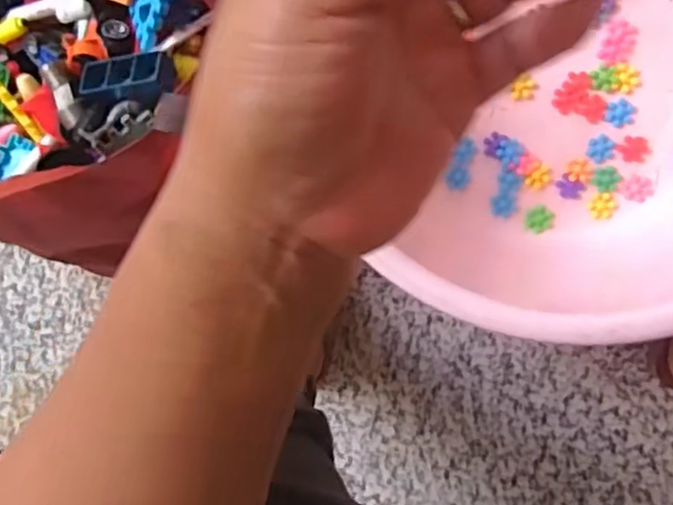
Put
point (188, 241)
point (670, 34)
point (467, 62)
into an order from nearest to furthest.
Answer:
point (188, 241) < point (467, 62) < point (670, 34)

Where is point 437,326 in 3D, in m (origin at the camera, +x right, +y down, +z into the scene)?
(0.108, 0.078, 0.696)

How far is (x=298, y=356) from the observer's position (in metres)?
0.193

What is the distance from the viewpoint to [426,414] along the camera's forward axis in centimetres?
71.3

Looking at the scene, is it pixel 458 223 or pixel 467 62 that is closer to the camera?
pixel 467 62

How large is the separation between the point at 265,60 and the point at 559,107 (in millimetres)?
558

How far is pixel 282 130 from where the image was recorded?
5.69 inches

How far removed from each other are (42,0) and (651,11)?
0.545 m

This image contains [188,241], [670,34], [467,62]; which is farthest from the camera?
[670,34]

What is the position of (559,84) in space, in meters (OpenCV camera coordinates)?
(0.218, -0.165, 0.633)

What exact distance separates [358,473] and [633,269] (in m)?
0.370

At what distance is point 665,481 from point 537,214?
0.313 m

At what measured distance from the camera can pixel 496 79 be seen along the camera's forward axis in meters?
0.198

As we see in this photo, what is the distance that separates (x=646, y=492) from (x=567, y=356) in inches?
6.60

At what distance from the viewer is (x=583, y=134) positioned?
0.635m

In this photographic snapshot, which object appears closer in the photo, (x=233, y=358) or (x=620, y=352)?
(x=233, y=358)

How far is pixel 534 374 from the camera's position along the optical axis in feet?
2.253

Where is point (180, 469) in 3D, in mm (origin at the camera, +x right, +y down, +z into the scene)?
(-45, 63, 192)

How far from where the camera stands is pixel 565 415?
688 millimetres

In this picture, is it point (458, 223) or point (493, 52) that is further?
point (458, 223)

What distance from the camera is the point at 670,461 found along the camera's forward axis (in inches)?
26.51

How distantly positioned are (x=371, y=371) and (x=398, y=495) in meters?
0.145

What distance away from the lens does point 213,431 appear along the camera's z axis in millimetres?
190
